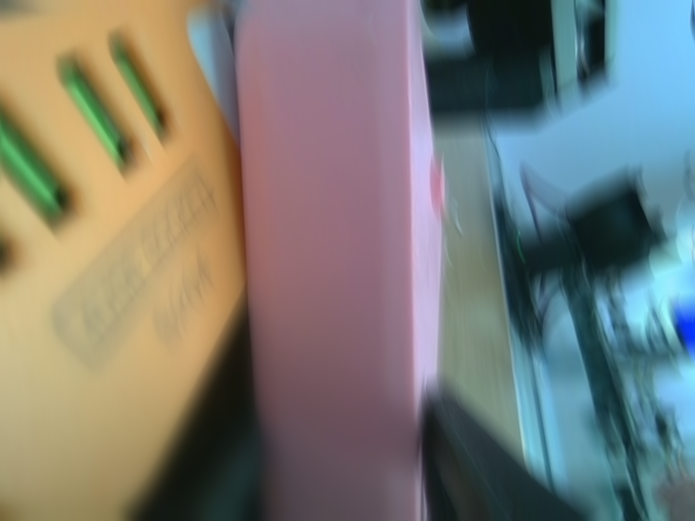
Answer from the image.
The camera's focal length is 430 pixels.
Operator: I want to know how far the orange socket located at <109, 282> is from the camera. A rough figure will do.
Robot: 6 centimeters
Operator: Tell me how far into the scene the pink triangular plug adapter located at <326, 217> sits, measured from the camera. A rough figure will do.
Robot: 7 centimeters
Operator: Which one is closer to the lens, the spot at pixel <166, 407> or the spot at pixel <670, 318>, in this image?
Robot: the spot at pixel <166, 407>
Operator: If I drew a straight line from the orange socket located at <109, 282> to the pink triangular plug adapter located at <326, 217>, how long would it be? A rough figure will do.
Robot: 3 centimeters
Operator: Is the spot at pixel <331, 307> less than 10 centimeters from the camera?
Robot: yep
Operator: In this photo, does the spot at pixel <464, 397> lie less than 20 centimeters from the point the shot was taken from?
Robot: nope
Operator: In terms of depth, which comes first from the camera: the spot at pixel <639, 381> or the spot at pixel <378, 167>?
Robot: the spot at pixel <378, 167>
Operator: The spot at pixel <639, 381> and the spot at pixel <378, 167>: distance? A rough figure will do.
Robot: 354 centimeters
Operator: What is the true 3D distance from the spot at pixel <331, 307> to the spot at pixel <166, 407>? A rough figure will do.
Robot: 3 centimeters
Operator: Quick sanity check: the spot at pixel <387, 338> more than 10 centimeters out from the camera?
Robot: nope
